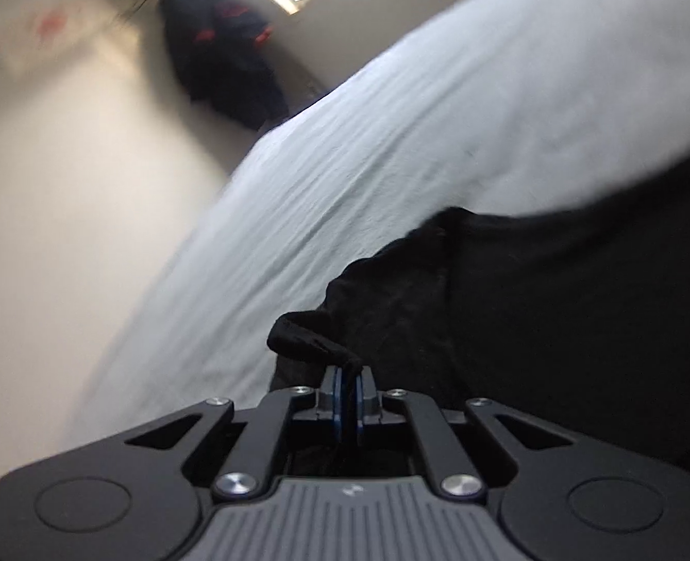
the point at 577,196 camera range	0.157 metres
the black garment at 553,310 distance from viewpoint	0.131 metres
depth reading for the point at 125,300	1.566 metres
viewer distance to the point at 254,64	1.943 metres
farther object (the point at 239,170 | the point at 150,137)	the point at 150,137
